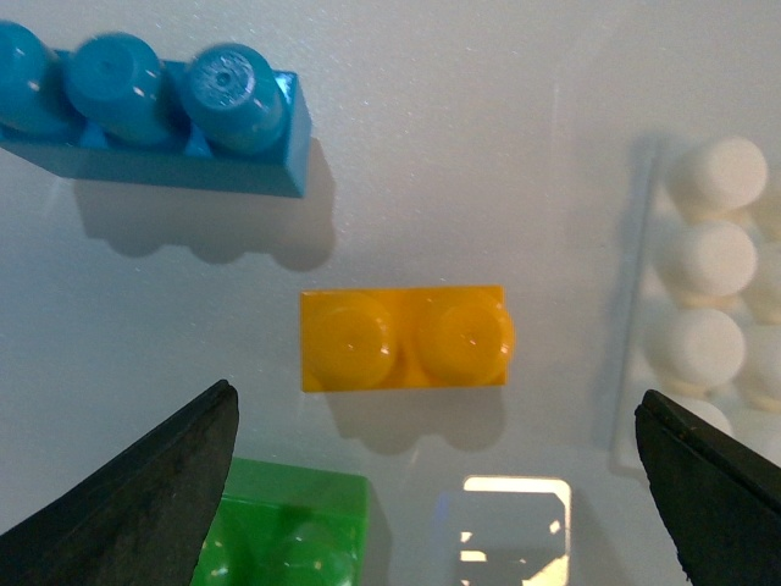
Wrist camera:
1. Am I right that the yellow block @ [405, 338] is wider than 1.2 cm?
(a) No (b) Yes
b
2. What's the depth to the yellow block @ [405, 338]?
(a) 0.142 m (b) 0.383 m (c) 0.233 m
a
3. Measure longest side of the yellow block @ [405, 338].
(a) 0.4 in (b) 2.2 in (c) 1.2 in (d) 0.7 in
b
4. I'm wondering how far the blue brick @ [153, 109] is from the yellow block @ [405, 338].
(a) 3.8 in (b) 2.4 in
a
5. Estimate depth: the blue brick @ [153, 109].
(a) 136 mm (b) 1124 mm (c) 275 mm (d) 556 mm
a
